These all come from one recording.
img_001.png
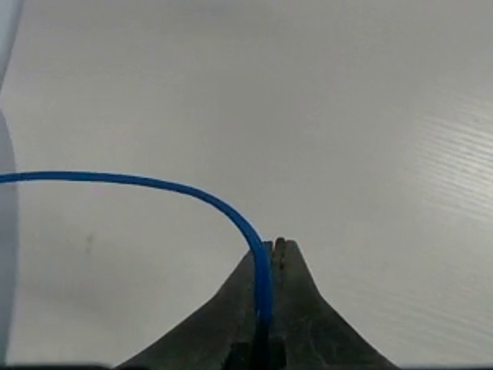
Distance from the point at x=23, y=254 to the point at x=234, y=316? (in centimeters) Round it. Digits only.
34

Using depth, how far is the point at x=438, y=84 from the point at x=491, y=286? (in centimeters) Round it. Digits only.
12

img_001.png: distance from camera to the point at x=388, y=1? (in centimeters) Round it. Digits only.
38

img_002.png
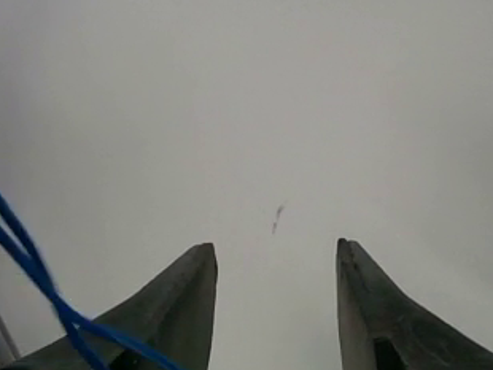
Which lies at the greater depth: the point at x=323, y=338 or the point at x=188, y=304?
point at x=323, y=338

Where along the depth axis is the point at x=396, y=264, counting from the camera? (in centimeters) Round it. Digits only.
25

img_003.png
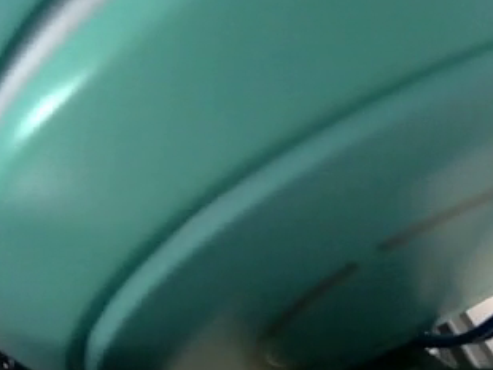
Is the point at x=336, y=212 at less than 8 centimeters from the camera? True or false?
true

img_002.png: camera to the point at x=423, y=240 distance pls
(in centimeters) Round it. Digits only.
24

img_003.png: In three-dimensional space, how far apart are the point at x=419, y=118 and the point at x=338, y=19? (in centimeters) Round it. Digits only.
1

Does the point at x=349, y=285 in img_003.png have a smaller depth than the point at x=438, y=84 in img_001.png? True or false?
true

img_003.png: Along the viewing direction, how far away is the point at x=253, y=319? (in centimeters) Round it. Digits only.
6

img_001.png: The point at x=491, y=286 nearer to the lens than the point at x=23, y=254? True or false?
true

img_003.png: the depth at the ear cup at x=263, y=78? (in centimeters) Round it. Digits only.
4

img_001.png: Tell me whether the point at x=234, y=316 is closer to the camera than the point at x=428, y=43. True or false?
true

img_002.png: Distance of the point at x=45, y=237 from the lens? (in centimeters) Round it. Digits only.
43

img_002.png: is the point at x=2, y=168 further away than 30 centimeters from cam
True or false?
true

